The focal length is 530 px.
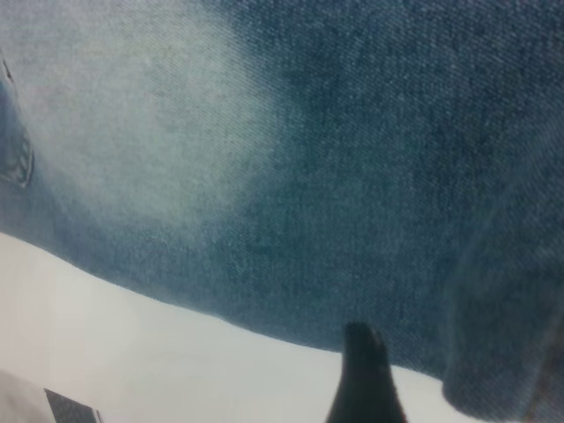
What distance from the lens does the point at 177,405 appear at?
254mm

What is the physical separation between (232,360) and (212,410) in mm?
32

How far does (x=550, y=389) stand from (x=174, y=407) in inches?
7.04

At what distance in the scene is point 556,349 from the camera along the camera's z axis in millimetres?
125

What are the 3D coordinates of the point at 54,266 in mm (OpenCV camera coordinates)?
(-117, 27, 283)

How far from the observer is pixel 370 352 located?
0.11 meters

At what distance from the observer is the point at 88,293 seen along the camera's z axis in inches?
10.70

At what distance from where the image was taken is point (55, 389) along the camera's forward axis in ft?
1.04

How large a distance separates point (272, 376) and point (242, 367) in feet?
0.05

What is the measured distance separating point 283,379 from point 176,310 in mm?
58

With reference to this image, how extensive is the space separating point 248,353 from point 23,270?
15.7 centimetres

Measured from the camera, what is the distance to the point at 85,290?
0.894 ft

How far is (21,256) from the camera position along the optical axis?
11.81 inches

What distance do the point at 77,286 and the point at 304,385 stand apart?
135 millimetres

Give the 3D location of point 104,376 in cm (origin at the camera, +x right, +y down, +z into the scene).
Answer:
(-9.1, 8.4, 28.4)

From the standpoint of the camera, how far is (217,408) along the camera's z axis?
23.9cm

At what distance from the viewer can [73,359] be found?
0.976ft

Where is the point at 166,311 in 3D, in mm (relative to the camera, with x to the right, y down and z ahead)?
(-50, 43, 241)
